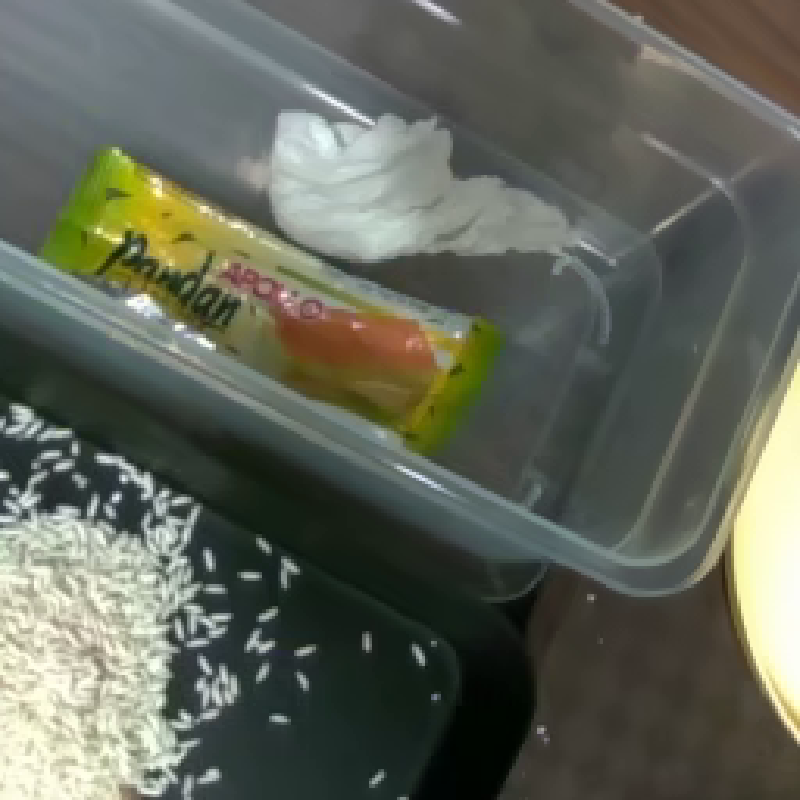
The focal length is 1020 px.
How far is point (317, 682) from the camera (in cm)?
30.6
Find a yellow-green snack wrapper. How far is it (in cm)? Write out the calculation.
Position in the image: (360, 345)
Edges: (75, 198), (472, 396)
Size in pixels = √((472 − 75)² + (396 − 198)²) = 444 px
True size ≈ 13.2 cm
Depth = focal length × true size / size in pixels = 1020 × 13.2 / 444 = 30.3 cm
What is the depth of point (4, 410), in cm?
29.9
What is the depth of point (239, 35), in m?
0.336
